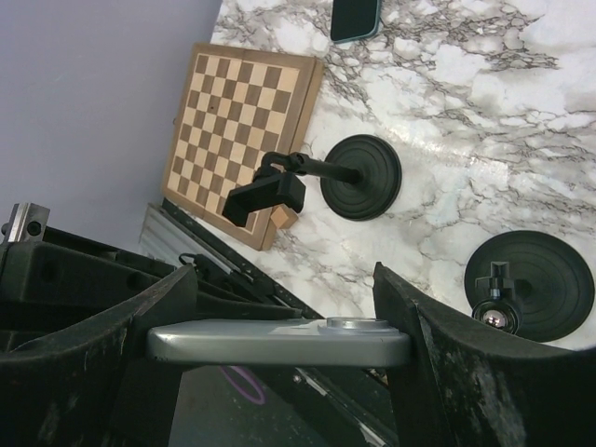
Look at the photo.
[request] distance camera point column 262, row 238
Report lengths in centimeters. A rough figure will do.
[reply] Looks like 56 centimeters.
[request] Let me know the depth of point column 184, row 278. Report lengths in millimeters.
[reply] Close to 133 millimeters.
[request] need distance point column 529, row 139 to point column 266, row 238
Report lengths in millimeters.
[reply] That's roughly 362 millimeters.
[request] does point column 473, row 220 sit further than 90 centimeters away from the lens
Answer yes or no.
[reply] No.
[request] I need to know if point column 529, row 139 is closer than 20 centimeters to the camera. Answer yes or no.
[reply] No.
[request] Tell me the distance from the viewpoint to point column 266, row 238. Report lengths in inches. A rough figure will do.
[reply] Its depth is about 22 inches.
